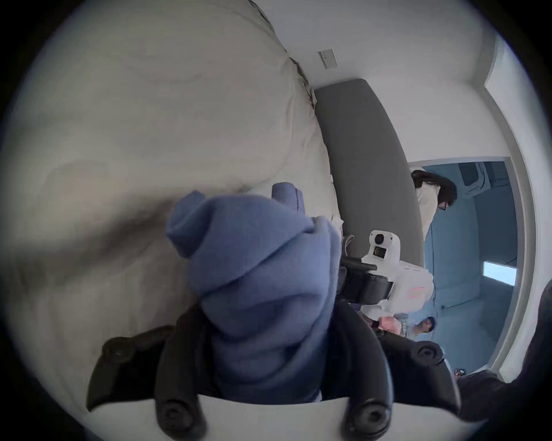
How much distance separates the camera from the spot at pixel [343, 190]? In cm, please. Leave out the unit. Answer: 92.8
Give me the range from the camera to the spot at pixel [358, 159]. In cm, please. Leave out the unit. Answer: 90.1
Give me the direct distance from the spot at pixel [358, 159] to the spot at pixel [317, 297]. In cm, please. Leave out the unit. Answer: 106.0
